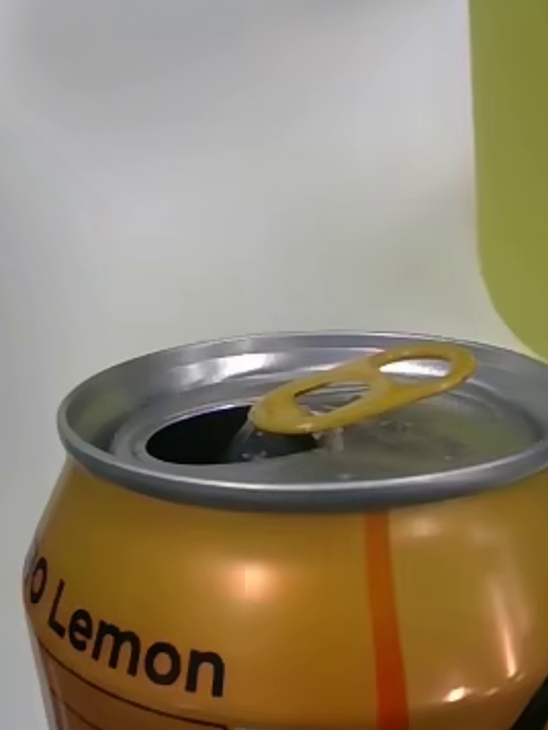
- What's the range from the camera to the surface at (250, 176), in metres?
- 0.489 m
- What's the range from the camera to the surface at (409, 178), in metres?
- 0.470 m
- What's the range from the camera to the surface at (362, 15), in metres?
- 0.532 m
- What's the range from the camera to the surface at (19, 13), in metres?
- 0.575 m
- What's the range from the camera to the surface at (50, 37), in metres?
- 0.561 m
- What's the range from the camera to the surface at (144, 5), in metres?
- 0.567 m
